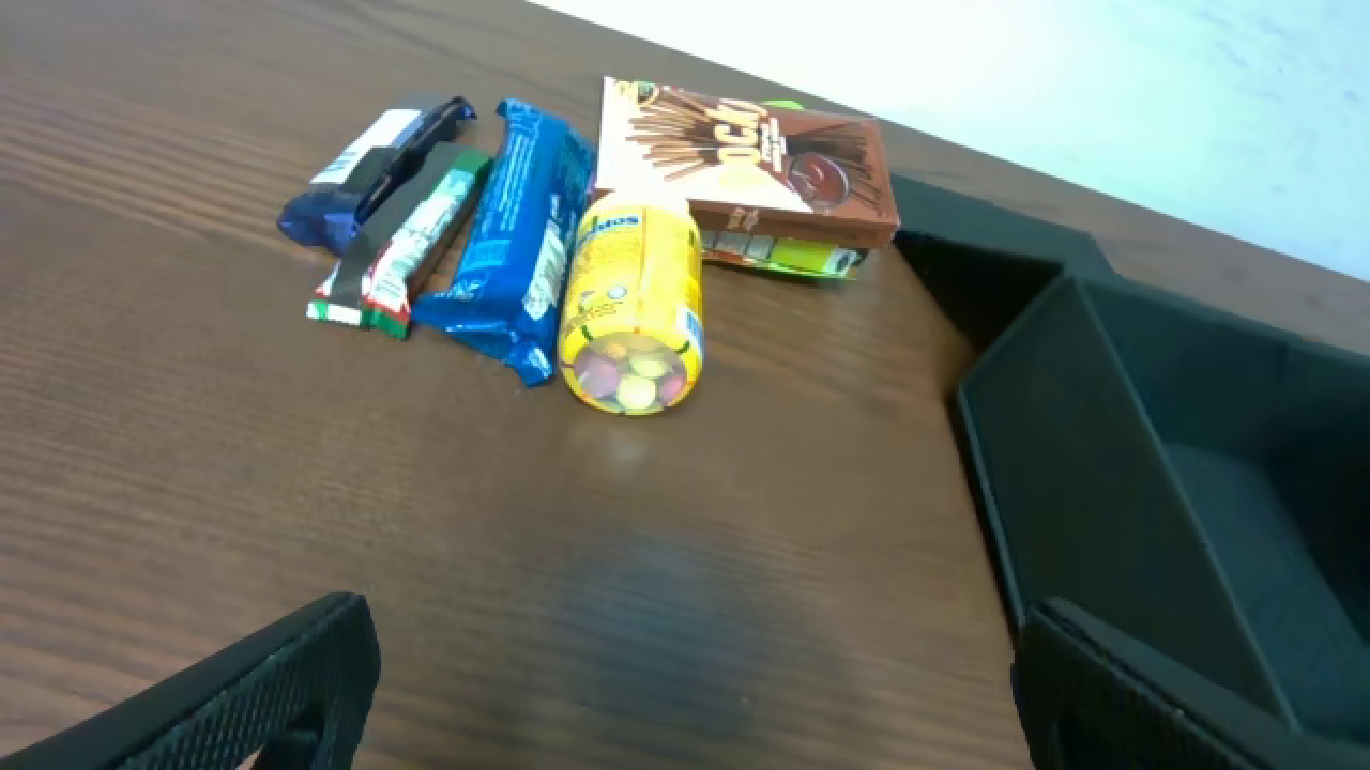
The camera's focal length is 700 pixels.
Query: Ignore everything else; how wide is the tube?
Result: around 5.3 cm
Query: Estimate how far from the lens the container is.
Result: around 36.0 cm
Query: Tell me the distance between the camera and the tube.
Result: around 25.4 cm
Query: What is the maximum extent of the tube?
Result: around 9.8 cm
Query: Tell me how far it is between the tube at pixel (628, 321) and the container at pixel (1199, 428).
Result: around 31.1 cm
